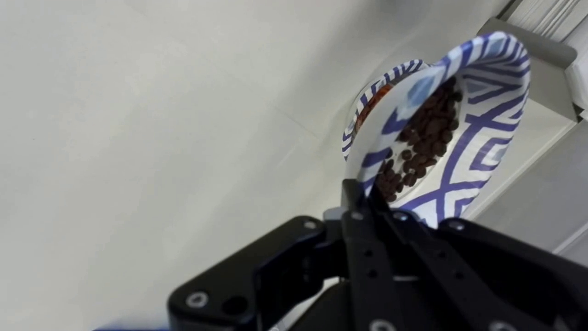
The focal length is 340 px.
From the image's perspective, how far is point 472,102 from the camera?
0.624 ft

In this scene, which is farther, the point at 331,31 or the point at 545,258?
the point at 331,31

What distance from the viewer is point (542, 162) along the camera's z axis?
501mm

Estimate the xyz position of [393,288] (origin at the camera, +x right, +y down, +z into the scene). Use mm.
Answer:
(24, 30, 83)

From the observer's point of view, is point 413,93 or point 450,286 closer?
point 450,286

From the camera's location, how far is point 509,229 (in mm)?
549

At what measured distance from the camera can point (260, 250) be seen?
0.105m

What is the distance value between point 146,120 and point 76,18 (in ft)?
0.284

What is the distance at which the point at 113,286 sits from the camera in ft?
1.241

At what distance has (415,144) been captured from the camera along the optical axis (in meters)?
0.196

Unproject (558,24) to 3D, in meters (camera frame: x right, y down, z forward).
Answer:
(0.275, -0.150, 0.354)

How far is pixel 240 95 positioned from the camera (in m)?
0.308

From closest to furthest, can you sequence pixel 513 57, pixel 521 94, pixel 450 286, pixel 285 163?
pixel 450 286 < pixel 513 57 < pixel 521 94 < pixel 285 163

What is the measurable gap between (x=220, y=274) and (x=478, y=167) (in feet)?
0.589

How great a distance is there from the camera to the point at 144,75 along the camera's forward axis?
0.849ft

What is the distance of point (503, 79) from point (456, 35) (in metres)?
0.258

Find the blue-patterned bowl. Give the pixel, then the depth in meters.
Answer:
(473, 147), 0.205 meters

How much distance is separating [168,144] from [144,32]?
0.098 m
